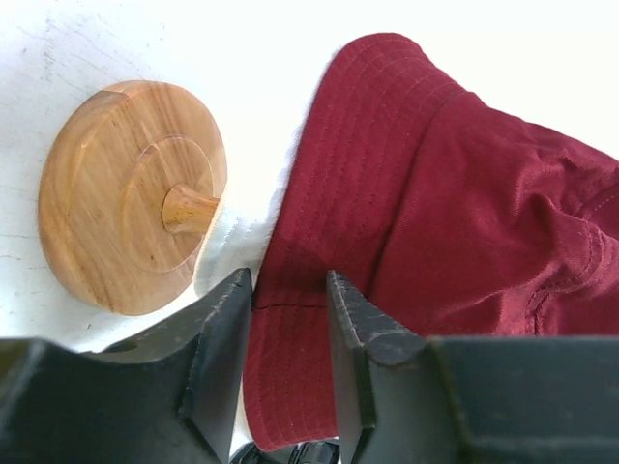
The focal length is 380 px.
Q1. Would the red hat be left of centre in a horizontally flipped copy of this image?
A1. Yes

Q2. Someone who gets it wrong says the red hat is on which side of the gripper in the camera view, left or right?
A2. Left

